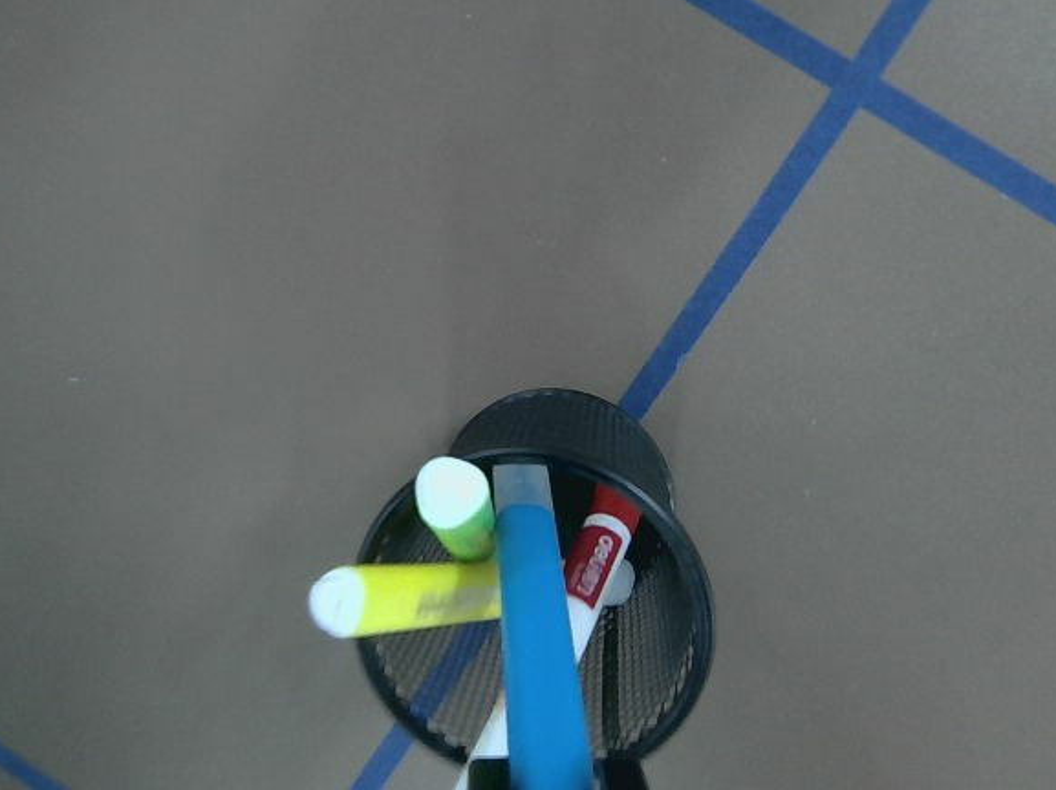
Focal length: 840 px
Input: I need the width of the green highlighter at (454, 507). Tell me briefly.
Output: Maybe 1.7 cm.
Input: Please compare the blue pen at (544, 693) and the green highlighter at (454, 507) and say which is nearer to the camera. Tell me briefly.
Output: The blue pen, I think.
